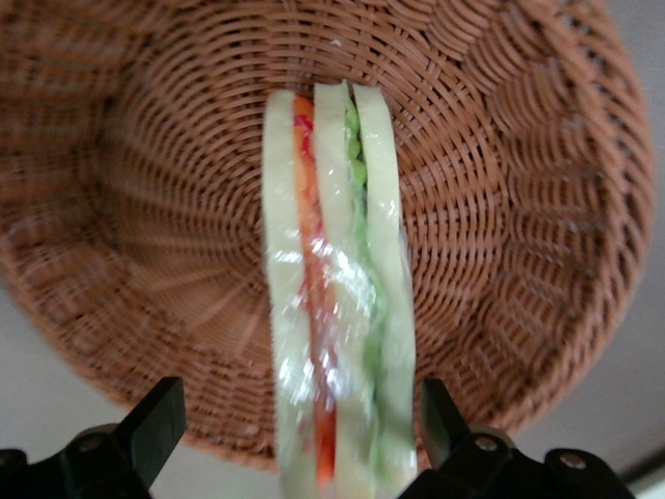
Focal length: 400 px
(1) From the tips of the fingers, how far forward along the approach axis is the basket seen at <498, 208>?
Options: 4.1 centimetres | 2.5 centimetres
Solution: 4.1 centimetres
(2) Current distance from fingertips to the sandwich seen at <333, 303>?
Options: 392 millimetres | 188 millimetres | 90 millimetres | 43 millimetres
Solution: 43 millimetres
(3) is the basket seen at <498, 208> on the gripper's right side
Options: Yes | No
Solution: Yes
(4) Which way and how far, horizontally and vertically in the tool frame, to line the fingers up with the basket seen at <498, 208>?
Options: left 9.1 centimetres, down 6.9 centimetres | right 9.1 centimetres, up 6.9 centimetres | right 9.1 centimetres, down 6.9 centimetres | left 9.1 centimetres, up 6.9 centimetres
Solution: right 9.1 centimetres, up 6.9 centimetres
